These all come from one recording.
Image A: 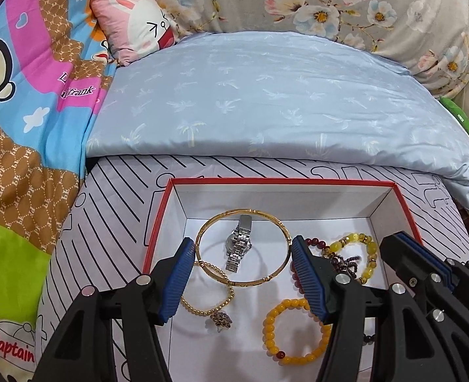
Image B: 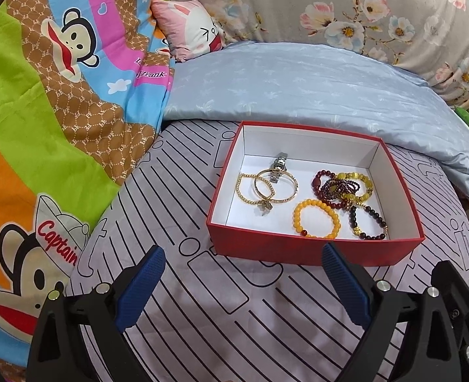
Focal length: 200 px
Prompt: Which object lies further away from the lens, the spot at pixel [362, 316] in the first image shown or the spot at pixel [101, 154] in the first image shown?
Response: the spot at pixel [101, 154] in the first image shown

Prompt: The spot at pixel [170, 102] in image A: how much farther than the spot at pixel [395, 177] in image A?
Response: approx. 68 millimeters

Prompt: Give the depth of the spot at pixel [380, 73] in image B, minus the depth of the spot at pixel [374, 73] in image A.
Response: 115 millimeters

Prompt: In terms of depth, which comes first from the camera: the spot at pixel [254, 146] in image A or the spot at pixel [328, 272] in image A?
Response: the spot at pixel [328, 272] in image A

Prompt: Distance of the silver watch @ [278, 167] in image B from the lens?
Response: approx. 293 millimeters

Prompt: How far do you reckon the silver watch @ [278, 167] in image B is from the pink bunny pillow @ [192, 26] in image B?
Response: approx. 799 millimeters

